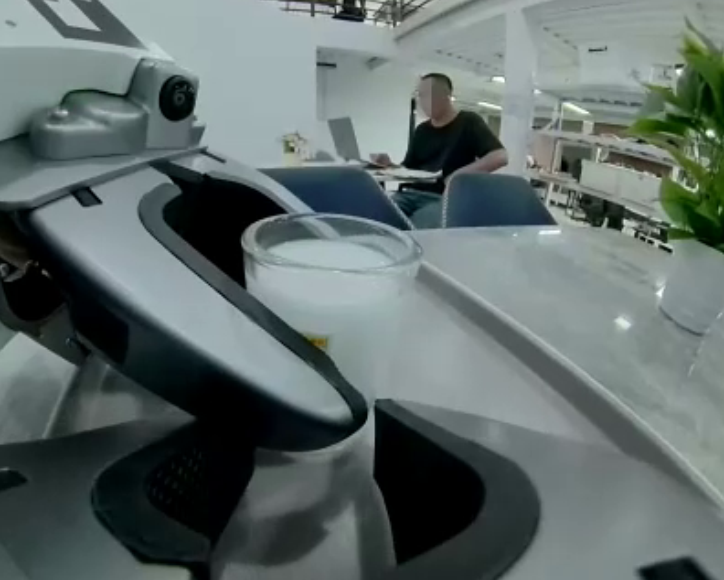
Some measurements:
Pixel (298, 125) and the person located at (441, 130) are 176 centimeters apart.
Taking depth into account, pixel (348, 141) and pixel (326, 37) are 370 centimeters apart.
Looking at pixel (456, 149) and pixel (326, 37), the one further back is pixel (326, 37).
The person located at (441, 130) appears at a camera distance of 146 centimeters.
